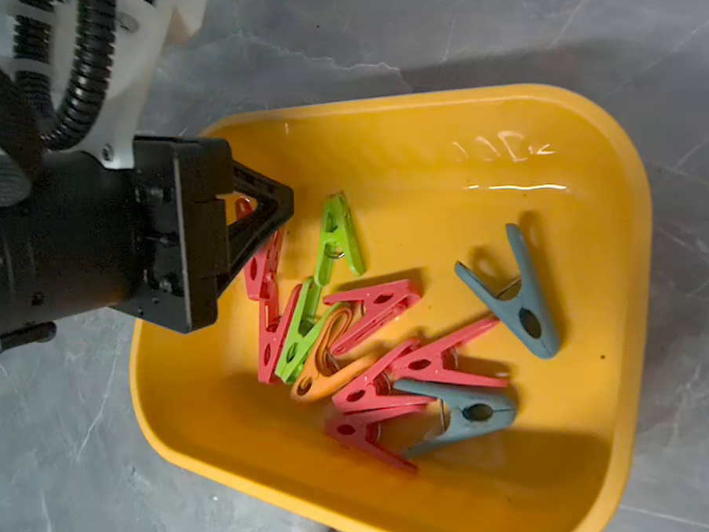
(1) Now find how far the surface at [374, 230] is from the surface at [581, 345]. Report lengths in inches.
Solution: 4.7 inches.
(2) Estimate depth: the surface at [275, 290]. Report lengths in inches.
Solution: 12.1 inches.
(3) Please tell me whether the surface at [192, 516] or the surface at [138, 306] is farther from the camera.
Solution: The surface at [192, 516].
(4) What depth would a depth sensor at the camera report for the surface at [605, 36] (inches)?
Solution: 9.7 inches.
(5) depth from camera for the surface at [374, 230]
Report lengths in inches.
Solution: 11.4 inches.
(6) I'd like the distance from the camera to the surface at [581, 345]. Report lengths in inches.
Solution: 8.8 inches.
